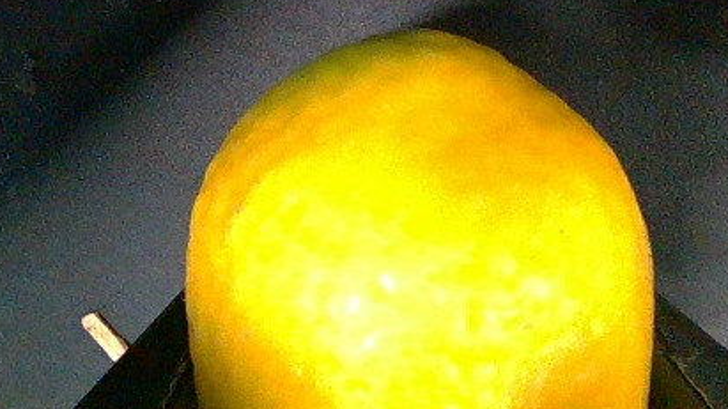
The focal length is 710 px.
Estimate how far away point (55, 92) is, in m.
0.12
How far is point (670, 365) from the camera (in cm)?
7.8
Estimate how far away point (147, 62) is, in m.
0.12
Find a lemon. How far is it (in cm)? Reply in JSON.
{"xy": [413, 298], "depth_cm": 6.0}
